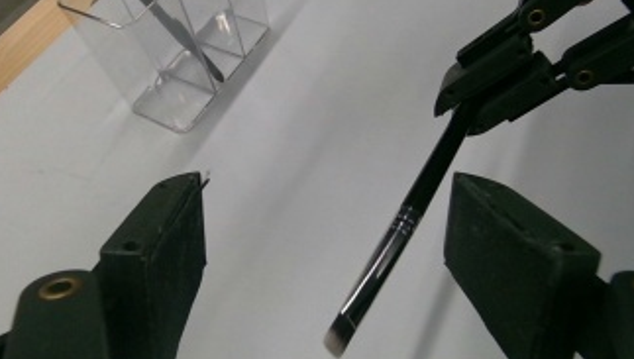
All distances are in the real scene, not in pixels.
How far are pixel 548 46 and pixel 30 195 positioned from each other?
398 millimetres

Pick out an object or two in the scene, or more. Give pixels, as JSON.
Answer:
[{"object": "black brush", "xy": [399, 224]}]

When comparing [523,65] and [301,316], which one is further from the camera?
[301,316]

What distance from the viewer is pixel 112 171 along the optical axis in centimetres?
30.0

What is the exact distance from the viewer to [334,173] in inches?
11.34

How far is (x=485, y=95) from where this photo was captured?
0.17 m

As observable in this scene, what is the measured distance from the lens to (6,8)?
4.567 feet

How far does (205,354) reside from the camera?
235 mm

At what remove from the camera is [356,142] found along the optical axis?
11.78 inches

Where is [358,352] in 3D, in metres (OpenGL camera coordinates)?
(0.022, -0.093, -0.232)

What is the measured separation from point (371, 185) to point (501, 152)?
87 mm

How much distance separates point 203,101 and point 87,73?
0.400ft

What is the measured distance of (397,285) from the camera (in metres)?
0.25

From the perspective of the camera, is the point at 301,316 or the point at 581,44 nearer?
the point at 581,44

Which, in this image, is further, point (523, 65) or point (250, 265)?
point (250, 265)

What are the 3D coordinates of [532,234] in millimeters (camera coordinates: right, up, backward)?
(37, -9, -76)

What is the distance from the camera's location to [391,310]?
24.2 centimetres

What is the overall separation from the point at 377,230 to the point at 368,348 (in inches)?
2.72
